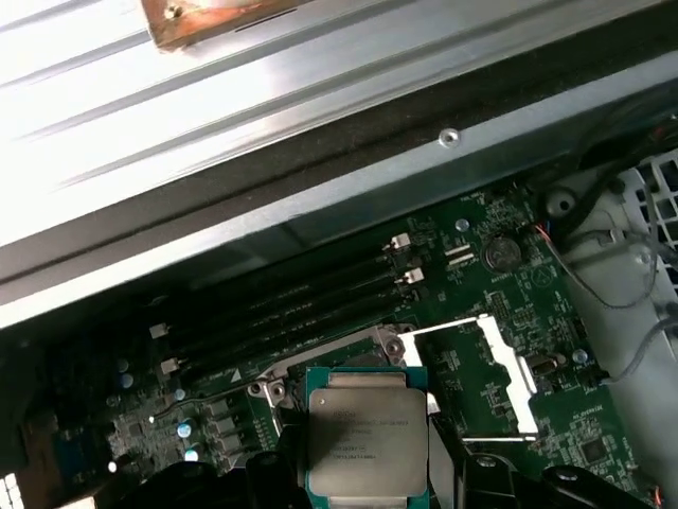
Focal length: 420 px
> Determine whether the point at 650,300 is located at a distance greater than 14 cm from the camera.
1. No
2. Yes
2. Yes
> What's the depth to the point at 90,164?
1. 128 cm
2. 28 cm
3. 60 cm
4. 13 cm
2. 28 cm
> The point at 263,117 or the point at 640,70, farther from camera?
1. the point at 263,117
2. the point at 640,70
1. the point at 263,117
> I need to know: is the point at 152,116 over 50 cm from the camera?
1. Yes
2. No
2. No
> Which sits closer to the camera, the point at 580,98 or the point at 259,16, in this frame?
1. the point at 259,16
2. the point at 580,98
2. the point at 580,98
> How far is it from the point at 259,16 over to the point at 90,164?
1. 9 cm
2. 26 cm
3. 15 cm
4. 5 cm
3. 15 cm
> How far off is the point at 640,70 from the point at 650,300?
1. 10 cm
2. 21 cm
2. 21 cm
